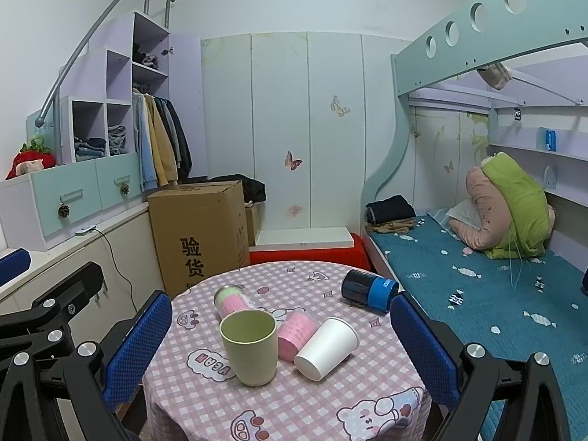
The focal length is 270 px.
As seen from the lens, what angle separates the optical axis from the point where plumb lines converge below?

73 degrees

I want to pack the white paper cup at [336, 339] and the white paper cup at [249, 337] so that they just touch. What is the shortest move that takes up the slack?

0.03 m

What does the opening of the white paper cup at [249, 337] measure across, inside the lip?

0.07 m

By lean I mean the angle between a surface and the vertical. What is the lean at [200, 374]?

90 degrees

